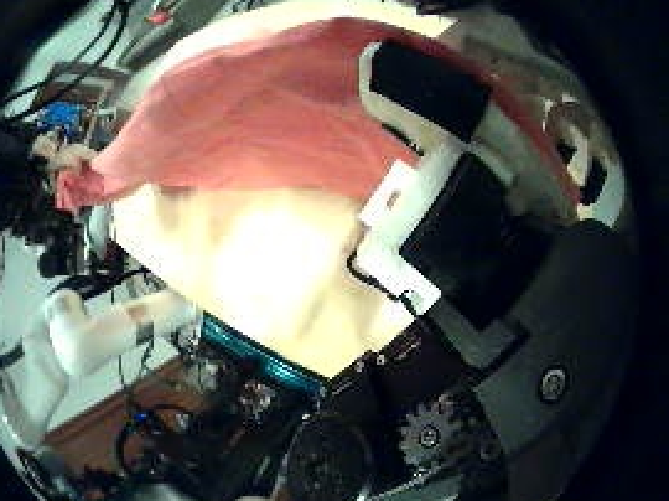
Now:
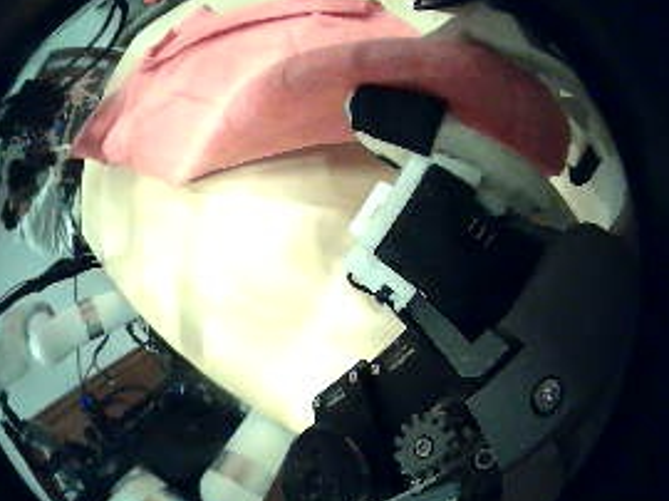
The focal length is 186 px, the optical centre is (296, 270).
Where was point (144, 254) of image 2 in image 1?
[233, 238]
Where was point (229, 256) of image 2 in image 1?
[358, 224]
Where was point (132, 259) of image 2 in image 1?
[208, 247]
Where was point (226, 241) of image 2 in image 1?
[356, 212]
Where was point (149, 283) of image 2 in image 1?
[234, 270]
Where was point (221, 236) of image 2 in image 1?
[350, 208]
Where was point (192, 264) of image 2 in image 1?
[310, 237]
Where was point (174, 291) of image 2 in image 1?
[277, 270]
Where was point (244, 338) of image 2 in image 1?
[364, 302]
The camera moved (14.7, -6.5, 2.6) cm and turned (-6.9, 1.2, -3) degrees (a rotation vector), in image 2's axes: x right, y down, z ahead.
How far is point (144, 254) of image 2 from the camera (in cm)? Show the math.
In image 1: (233, 238)
Lens distortion: too large to triangulate
Depth: about 25.7 cm
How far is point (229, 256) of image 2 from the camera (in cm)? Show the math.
In image 1: (358, 224)
Lens distortion: small
With the camera's turn undone = (358, 224) rotated by (6.9, -1.2, 3) degrees = (359, 203)
Parallax in x = 359 - 229 = 130 px
Pixels from centre = 359 - 296 = 63 px
Depth = (focal length * move right - pixels from centre * move ahead) / parallax = (186 * 14.7 - 63 * 2.6) / 130 = (2734.2 - 163.8) / 130 = 2570.4 / 130 = 19.8 cm
